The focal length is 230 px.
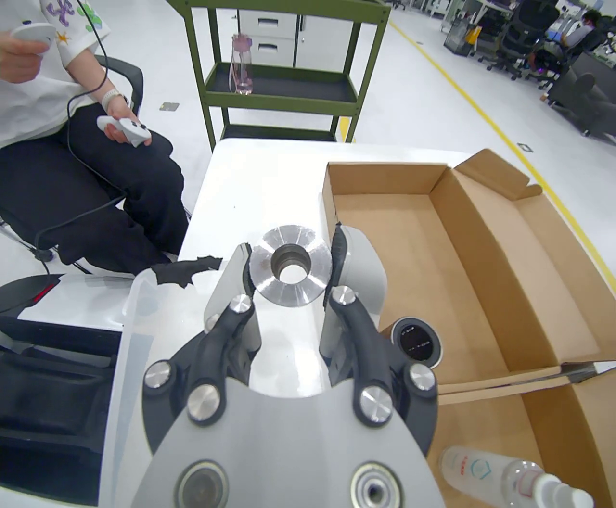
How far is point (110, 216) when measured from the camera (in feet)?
1.544

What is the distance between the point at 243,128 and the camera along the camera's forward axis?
1.269 metres

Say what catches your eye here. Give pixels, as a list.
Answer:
- ring (308, 284)

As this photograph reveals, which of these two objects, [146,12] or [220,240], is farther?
[146,12]

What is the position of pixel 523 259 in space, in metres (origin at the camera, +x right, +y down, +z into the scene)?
(0.307, 0.021, 0.295)

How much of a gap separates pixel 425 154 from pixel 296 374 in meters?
0.503

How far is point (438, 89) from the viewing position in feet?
6.725

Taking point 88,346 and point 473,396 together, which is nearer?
point 473,396

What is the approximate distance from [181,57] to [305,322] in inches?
110.81

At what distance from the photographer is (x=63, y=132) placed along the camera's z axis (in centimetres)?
50.5

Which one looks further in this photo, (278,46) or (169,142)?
(278,46)

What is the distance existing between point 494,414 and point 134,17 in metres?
4.713

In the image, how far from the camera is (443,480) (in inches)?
8.08

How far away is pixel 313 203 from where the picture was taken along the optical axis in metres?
0.403

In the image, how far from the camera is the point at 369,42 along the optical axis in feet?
8.747

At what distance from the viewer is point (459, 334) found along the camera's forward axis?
28.5 centimetres

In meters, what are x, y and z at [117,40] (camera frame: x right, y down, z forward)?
(-1.955, -2.180, 2.227)

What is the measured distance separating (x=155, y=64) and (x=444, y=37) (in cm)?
399.8
